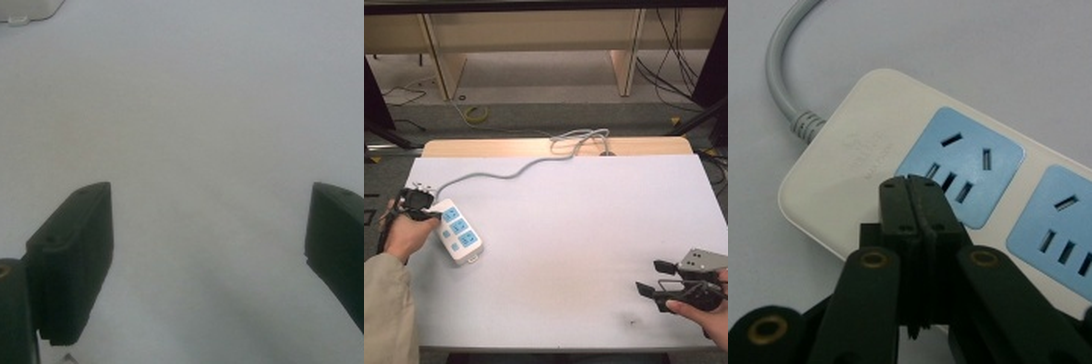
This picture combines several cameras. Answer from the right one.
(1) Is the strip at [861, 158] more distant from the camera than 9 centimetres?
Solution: Yes
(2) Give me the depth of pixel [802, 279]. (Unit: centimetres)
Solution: 13.4 centimetres
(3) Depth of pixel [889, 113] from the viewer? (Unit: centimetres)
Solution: 12.4 centimetres
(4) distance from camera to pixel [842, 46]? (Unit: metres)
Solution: 0.169 metres
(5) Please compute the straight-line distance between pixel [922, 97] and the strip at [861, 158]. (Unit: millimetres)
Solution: 32 millimetres
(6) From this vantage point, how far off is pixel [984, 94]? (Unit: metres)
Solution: 0.159 metres
